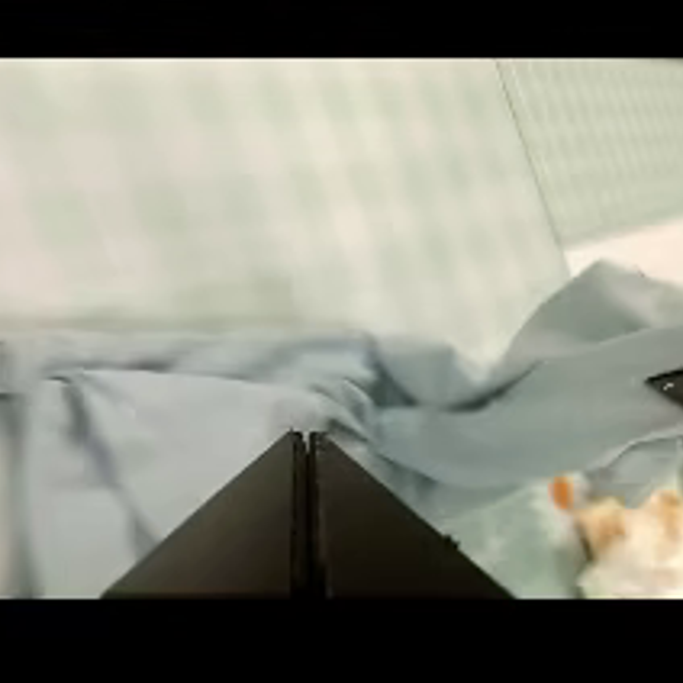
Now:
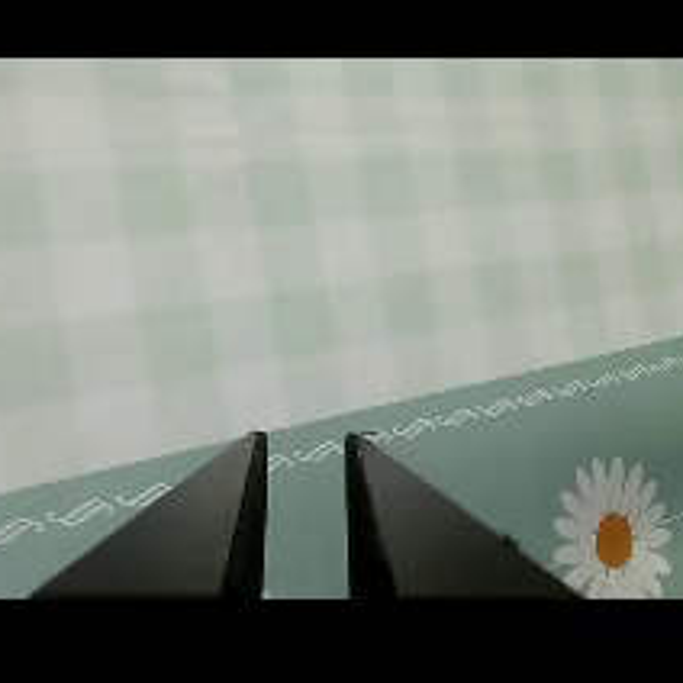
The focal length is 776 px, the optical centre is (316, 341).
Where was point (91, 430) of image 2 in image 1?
out of view
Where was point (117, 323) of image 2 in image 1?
out of view
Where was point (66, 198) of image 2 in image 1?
out of view
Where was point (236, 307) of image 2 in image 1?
out of view
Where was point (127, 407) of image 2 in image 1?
out of view
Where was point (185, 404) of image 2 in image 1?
out of view
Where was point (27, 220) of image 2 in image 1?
out of view
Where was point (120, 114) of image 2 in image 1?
out of view
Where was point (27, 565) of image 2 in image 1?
out of view
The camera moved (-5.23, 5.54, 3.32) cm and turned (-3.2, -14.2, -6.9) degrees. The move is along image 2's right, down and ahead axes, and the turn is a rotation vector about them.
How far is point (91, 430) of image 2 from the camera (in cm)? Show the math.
In image 1: out of view, so can't triangulate
Depth ≈ 39.0 cm
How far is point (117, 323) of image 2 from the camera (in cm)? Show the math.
In image 1: out of view, so can't triangulate
Depth ≈ 40.2 cm
